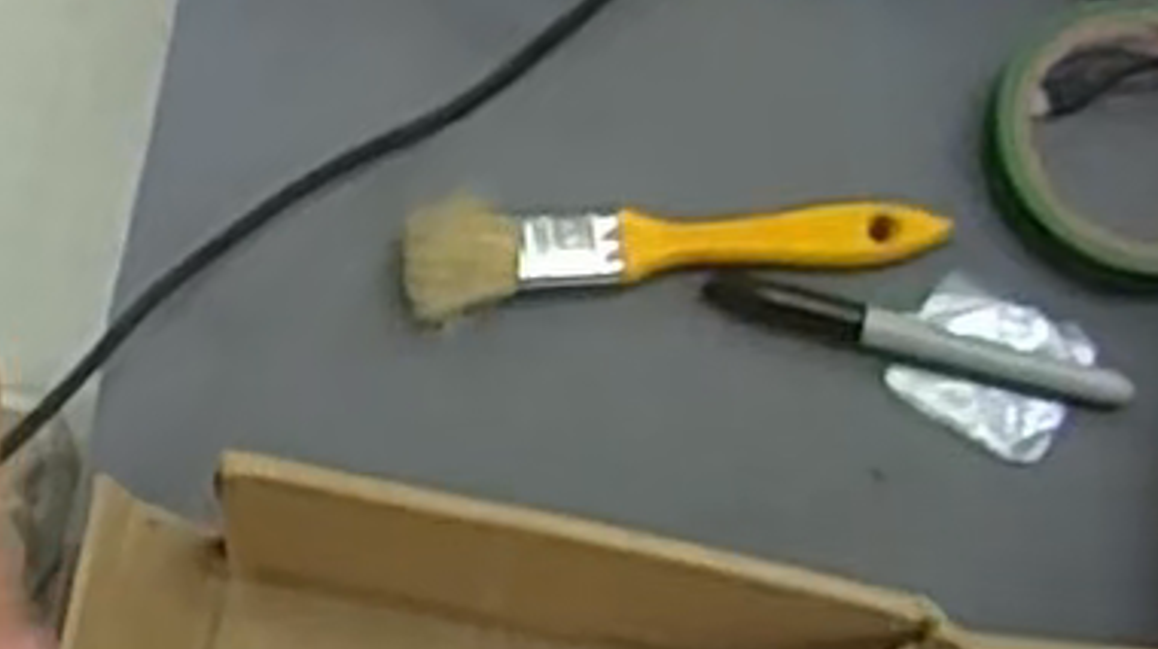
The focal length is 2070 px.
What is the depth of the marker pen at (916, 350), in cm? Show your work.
Edges: (706, 282), (1128, 405)
Physical size across the view ≈ 13.7 cm
Apparent size = √((1128 − 706)² + (405 − 282)²) = 440 px
Distance = focal length × physical size ÷ apparent size = 2070 × 13.7 ÷ 440 = 64.5 cm
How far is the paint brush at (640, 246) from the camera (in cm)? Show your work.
Edges: (401, 286), (947, 218)
Physical size across the view ≈ 17.3 cm
Apparent size = √((947 − 401)² + (286 − 218)²) = 550 px
Distance = focal length × physical size ÷ apparent size = 2070 × 17.3 ÷ 550 = 65.1 cm
